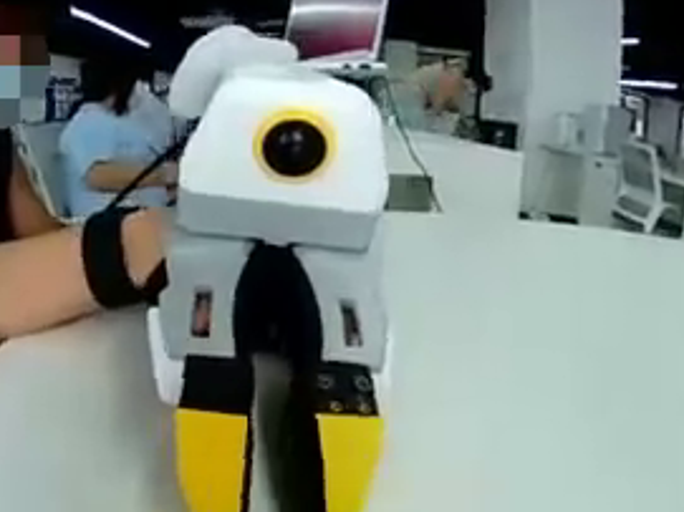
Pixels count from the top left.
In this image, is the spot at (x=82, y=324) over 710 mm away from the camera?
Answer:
no
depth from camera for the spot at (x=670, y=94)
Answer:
The camera sees the spot at (x=670, y=94) at a depth of 470.7 cm.
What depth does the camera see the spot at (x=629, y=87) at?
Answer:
In camera coordinates, the spot at (x=629, y=87) has a depth of 512.2 cm.
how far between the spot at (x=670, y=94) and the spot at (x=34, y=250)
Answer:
The distance of the spot at (x=670, y=94) from the spot at (x=34, y=250) is about 601.2 cm.
